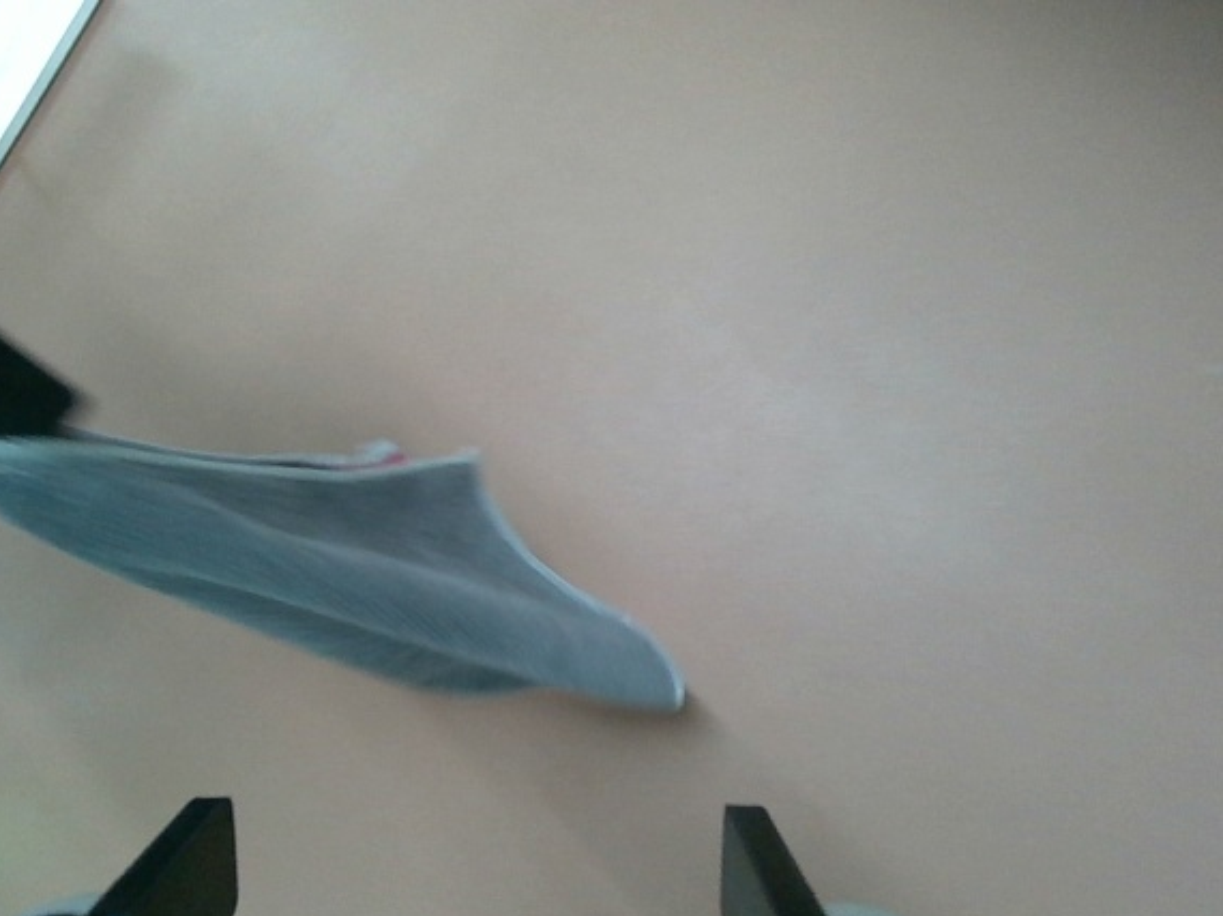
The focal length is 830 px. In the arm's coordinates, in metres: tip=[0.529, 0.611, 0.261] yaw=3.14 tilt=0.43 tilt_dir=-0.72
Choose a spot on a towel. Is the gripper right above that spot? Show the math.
Towel: pixel (376, 558)
Spot straight below the gripper: (692, 716)
Gap right in the image ≈ -0.170 m
Gap up in the image ≈ 0.087 m
Image right, in the arm's axes = (cos(yaw), sin(yaw)) = (cos(3.14), sin(3.14)) = (-1.000, 0.002)
Image up, in the arm's axes = (-sin(yaw), cos(yaw)) = (-0.002, -1.000)
Move = gap right × image right + gap up × image up = -0.170 × (-1.000, 0.002) + 0.087 × (-0.002, -1.000) = (0.170, -0.087) m
Target = tip + move = (0.529, 0.611) + (0.170, -0.087) = (0.699, 0.524) m
Length of the move = √(0.170² + (-0.087)²) = 0.191 m
Lined up (within 0.02 m)? 0.191 ≥ 0.02, so no
